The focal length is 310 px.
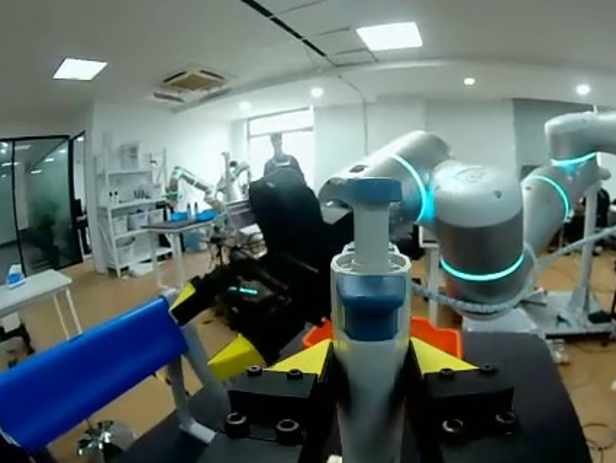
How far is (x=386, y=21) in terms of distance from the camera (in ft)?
7.653

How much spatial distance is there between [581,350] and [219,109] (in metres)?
5.926

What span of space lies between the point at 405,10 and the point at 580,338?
10.025 feet

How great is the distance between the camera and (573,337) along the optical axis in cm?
149.3

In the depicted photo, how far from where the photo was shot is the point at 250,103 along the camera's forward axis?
4942 mm

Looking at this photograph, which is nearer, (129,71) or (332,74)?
(129,71)

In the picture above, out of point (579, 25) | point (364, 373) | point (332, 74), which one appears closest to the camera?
point (364, 373)

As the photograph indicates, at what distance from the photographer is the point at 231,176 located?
10.412 ft

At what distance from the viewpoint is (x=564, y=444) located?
0.254 meters

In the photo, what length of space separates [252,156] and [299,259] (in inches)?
243.46

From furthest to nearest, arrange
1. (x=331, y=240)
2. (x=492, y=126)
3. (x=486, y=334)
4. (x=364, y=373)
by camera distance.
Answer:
(x=492, y=126) → (x=486, y=334) → (x=331, y=240) → (x=364, y=373)

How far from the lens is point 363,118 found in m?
5.132

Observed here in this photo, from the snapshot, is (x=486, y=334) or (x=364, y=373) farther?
(x=486, y=334)

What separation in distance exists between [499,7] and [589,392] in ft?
9.737

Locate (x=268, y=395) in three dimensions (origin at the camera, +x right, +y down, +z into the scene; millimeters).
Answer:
(-13, 45, 77)

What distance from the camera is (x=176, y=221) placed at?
333.2cm

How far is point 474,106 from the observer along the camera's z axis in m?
4.328

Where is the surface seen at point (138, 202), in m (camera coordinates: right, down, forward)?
(-2.587, -0.412, 4.131)

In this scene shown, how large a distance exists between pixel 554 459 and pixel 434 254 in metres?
1.562

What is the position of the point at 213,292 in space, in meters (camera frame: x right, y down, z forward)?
(-0.091, 0.057, 0.281)

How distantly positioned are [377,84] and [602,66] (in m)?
3.286

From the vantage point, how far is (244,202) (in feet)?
8.166

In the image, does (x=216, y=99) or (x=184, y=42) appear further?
(x=216, y=99)
